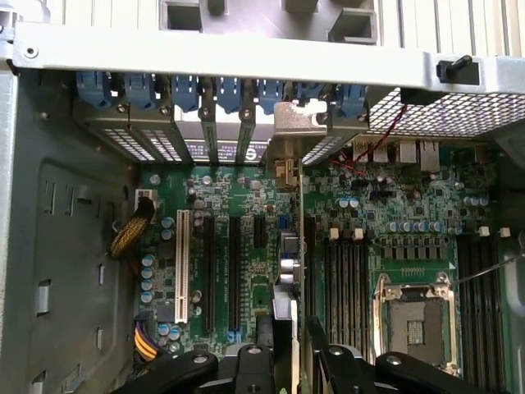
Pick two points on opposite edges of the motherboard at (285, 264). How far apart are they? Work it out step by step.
Actual size ≈ 27.3 cm
Endpoints: (141, 269), (456, 260)
Apparent size = √((456 − 141)² + (269 − 260)²) = 315 px
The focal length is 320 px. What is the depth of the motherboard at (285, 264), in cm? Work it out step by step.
Distance = focal length × actual size ÷ apparent size = 320 × 27.3 ÷ 315 = 27.7 cm
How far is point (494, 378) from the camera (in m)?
0.282
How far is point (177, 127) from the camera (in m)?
0.174
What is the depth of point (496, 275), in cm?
28.6
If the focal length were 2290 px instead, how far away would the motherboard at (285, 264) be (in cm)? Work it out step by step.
Distance = focal length × actual size ÷ apparent size = 2290 × 27.3 ÷ 315 = 198.5 cm
